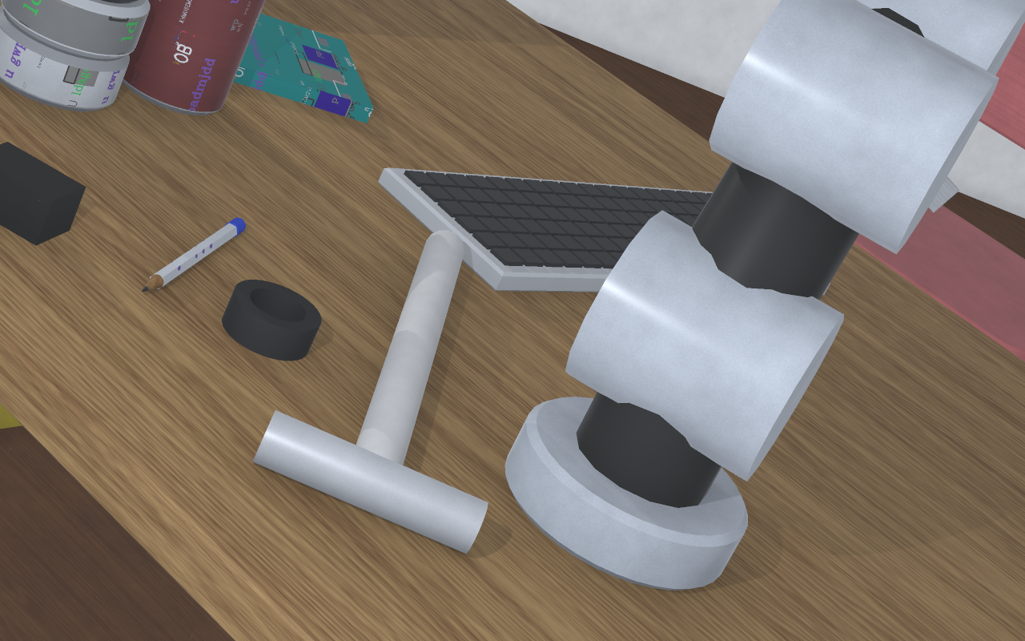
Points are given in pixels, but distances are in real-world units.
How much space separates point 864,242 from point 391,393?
1.78 m

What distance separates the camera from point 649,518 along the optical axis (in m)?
0.98

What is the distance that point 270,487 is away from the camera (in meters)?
0.92

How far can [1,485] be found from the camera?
7.136 feet

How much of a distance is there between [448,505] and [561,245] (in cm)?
40.5

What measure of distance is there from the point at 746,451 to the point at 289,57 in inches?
23.11

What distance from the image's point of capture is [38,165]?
1050mm

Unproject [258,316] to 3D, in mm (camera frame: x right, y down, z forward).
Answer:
(-132, -2, 1025)

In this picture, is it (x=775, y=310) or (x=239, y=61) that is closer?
(x=775, y=310)

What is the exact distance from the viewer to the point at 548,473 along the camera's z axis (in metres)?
0.99

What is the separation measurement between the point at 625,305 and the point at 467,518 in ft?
0.42

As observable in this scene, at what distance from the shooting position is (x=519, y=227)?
1.30 m

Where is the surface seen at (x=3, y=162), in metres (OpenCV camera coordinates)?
(-0.266, -0.083, 1.036)

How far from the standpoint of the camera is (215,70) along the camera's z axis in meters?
1.26

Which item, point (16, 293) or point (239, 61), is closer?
point (16, 293)

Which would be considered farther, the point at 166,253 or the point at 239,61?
the point at 239,61

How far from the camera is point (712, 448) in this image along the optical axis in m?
0.97
